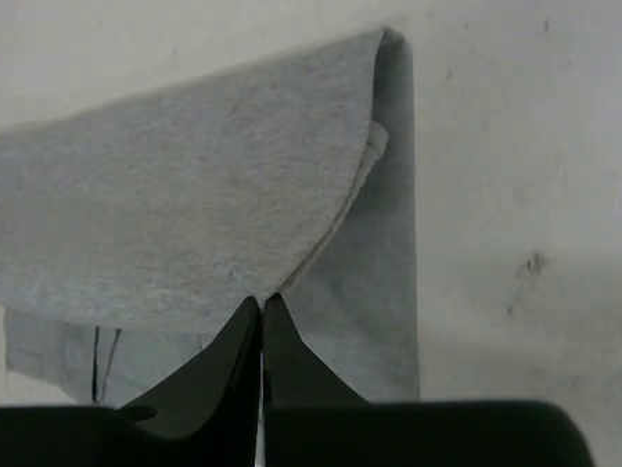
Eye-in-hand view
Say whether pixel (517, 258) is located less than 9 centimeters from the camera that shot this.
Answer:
no
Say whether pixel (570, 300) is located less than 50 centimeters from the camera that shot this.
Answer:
yes
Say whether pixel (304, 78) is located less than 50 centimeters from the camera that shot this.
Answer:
yes
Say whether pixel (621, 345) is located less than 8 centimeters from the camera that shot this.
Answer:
no
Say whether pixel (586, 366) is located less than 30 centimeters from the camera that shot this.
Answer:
yes
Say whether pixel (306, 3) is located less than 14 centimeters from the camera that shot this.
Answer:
no
